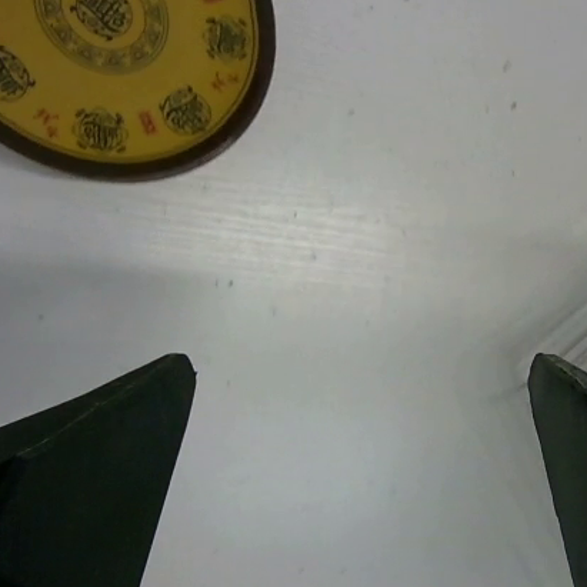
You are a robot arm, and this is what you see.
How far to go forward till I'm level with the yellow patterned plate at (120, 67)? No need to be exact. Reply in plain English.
Approximately 158mm.
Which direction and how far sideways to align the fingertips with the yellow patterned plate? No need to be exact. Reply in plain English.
Maybe 111mm to the left.
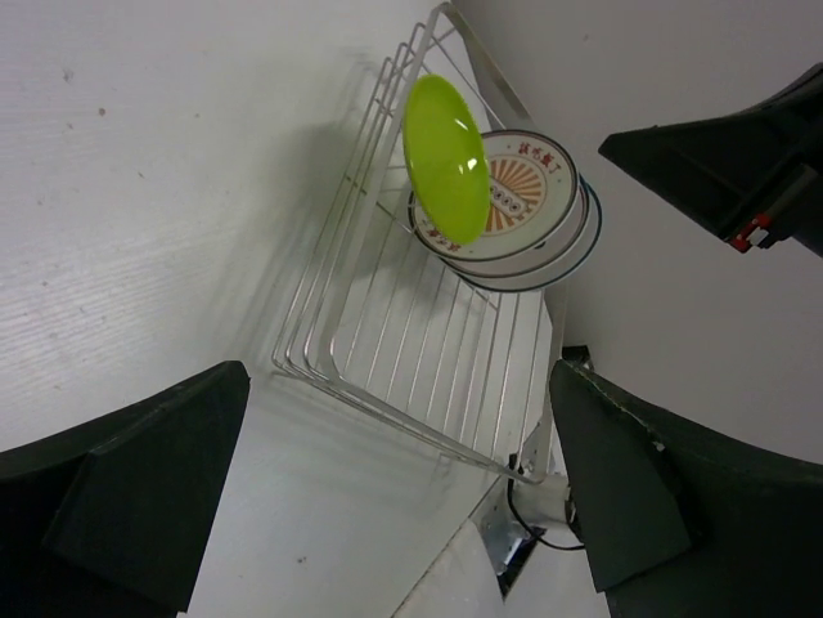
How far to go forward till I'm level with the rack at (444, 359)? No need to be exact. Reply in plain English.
Approximately 248mm.
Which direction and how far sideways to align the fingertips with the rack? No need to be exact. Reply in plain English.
Maybe 40mm to the right.
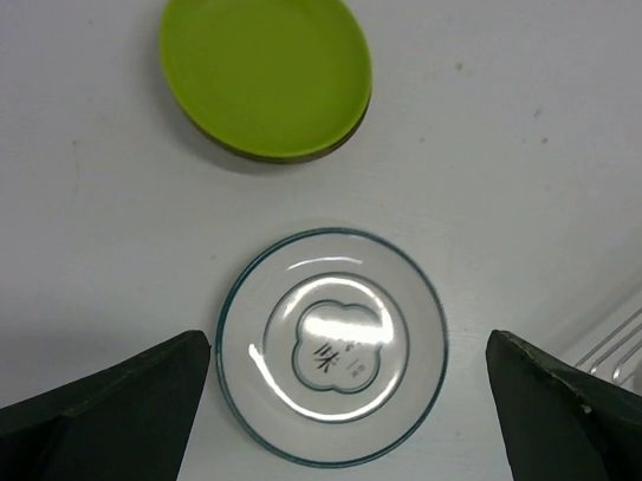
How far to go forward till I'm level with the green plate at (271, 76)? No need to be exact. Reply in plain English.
Approximately 260mm.
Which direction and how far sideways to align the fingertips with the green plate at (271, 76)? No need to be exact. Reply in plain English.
Maybe 62mm to the left.
